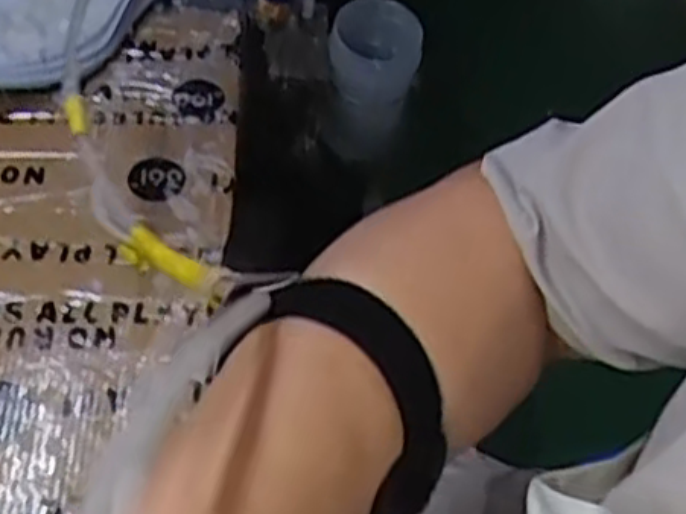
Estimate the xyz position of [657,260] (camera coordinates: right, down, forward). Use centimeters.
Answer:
(9.6, 0.1, 29.3)

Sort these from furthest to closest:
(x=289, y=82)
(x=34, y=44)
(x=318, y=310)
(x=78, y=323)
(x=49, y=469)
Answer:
1. (x=289, y=82)
2. (x=34, y=44)
3. (x=78, y=323)
4. (x=49, y=469)
5. (x=318, y=310)

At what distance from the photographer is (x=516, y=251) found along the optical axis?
0.327 m

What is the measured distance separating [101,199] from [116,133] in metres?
0.210

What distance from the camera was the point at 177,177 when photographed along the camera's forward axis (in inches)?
24.25

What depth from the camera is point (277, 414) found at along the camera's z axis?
0.252 meters

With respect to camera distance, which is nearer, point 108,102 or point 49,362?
point 49,362

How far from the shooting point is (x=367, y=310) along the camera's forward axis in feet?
0.982

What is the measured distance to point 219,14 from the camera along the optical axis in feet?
2.347

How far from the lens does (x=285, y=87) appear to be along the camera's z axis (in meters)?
0.798

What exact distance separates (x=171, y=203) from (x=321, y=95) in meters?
0.282

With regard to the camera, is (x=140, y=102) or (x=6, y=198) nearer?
(x=6, y=198)

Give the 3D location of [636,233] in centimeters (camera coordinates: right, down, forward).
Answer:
(9.2, -0.7, 30.0)

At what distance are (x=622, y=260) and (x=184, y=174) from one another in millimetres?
375

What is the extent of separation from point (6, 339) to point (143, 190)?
0.130 meters

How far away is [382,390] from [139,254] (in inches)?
7.09

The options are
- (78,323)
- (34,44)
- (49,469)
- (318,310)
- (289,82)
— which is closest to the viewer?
(318,310)

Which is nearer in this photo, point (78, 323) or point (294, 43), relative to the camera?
point (78, 323)

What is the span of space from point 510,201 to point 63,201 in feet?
1.125

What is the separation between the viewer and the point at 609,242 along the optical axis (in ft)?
0.996

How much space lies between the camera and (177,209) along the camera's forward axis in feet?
1.986

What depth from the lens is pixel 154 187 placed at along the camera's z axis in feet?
1.997

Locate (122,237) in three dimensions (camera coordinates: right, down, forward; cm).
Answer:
(-9.8, -0.9, 42.9)
